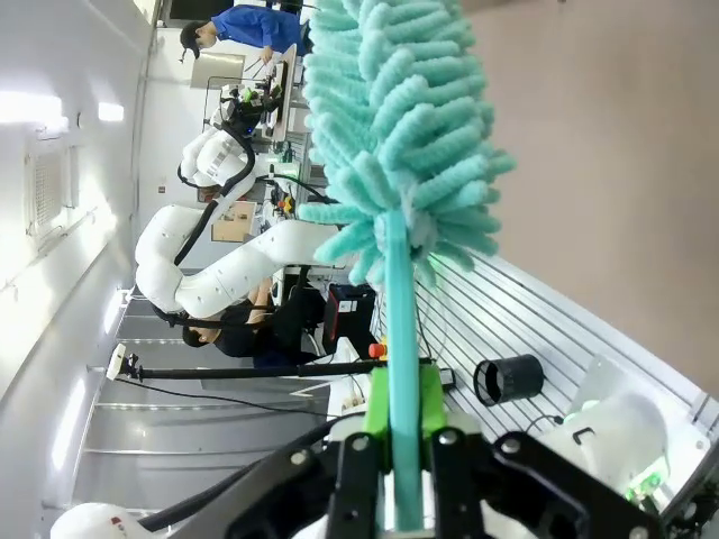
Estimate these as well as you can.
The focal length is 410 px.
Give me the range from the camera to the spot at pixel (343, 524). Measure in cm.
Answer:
7.5 centimetres
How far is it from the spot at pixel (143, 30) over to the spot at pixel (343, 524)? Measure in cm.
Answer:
592.2 centimetres
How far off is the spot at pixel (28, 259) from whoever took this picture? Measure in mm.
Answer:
2158 millimetres
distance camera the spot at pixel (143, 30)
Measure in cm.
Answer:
416.1 centimetres
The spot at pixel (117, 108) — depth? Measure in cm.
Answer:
389.5 centimetres
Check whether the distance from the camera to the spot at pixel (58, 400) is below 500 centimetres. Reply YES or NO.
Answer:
YES
